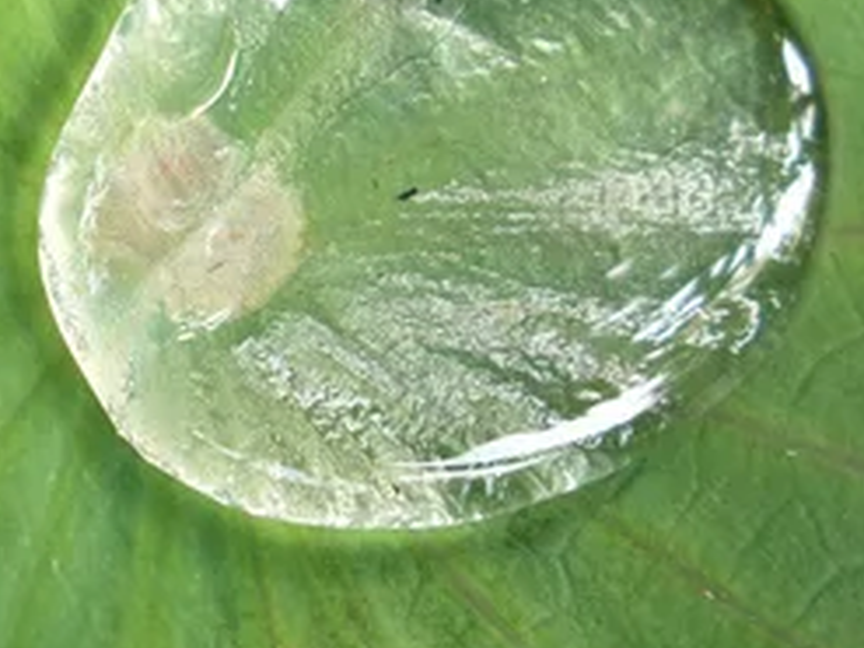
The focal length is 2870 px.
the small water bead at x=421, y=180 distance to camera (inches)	4
